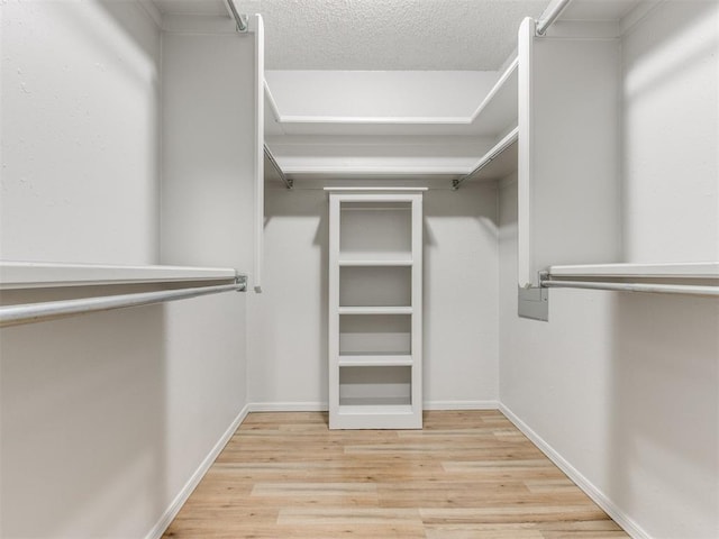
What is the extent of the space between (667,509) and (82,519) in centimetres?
164

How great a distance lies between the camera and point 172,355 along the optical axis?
1.43m

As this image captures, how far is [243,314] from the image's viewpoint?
2.44m

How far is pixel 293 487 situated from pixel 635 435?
4.31 ft

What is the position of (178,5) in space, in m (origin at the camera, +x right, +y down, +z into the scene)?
(-0.59, -0.86, 1.25)

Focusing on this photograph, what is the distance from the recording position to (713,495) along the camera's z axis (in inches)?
40.3

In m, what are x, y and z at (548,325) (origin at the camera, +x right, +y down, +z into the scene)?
(0.95, 0.28, 1.93)

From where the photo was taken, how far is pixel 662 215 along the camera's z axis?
119cm

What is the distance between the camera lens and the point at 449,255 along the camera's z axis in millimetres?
2545

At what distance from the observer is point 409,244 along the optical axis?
8.23 ft

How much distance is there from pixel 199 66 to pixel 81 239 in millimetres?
723

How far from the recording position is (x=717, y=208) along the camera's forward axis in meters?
1.02

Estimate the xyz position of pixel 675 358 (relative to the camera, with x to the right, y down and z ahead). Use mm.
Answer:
(942, 266, 1141)

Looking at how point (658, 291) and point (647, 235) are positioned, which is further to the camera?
point (647, 235)

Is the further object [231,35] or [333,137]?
[333,137]

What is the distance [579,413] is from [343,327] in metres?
1.37

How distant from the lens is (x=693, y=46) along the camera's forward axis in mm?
1090

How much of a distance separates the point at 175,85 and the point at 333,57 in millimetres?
1301

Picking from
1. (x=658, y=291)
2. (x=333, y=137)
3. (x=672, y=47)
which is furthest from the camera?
(x=333, y=137)

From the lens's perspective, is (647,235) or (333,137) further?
(333,137)

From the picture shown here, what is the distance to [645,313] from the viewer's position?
126 centimetres

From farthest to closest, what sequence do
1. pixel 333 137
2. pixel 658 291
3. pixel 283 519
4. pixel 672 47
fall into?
1. pixel 333 137
2. pixel 283 519
3. pixel 672 47
4. pixel 658 291

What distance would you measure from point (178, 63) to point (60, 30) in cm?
46
